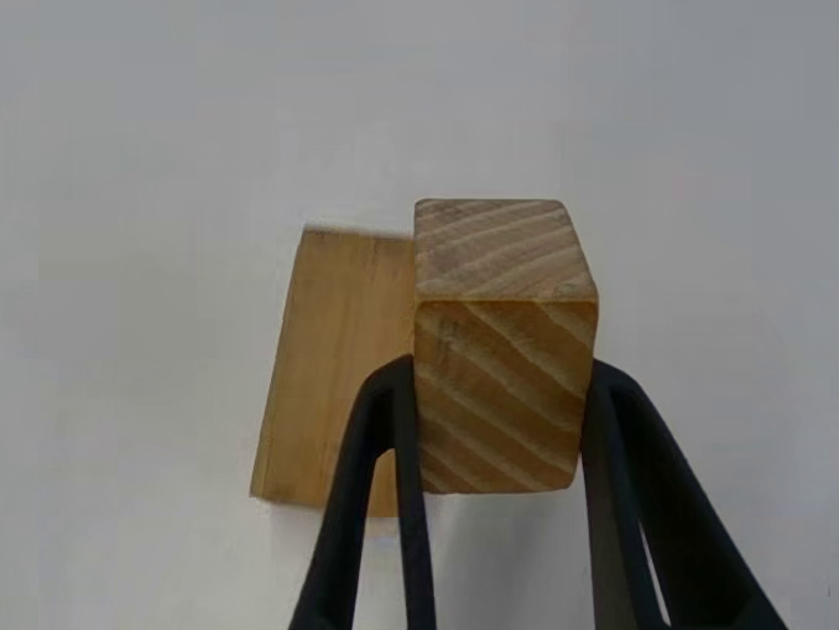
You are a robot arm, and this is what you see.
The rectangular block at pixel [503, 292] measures 2.6cm across.
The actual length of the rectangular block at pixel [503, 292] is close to 4.7cm.
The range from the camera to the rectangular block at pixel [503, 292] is 11.2cm.
